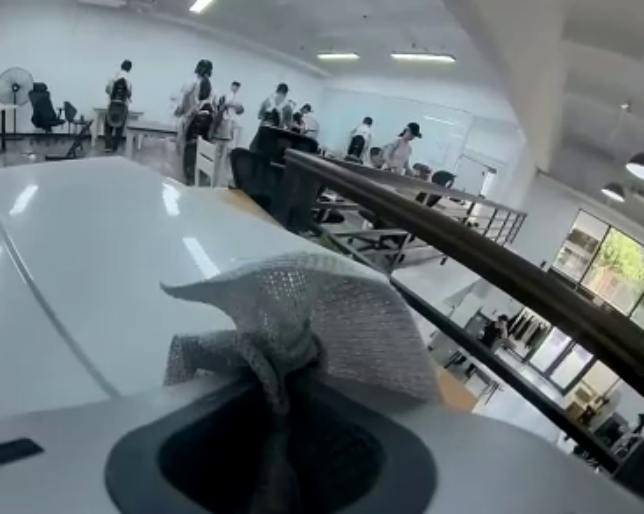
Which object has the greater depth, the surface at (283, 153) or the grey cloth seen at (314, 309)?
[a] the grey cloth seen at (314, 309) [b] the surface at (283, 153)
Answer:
b
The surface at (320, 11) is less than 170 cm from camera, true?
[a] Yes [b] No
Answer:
b
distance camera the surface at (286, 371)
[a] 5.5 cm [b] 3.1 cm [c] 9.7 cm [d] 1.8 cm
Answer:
c
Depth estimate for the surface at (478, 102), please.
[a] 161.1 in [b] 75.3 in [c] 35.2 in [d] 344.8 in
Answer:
a
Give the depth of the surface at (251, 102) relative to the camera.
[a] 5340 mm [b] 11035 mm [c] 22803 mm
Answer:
a
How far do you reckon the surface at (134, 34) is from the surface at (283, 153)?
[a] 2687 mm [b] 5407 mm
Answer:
b
